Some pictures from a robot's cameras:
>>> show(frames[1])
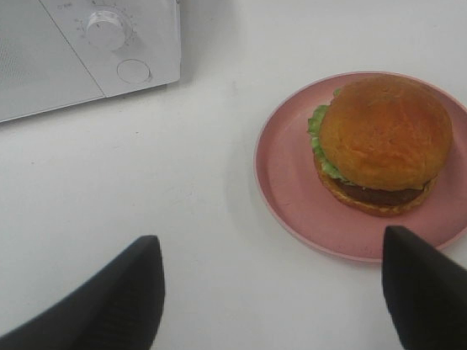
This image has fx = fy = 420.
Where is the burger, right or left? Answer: right
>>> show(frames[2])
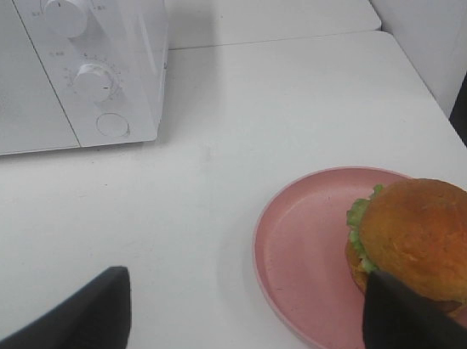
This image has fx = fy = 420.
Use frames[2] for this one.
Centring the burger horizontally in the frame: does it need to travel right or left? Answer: left
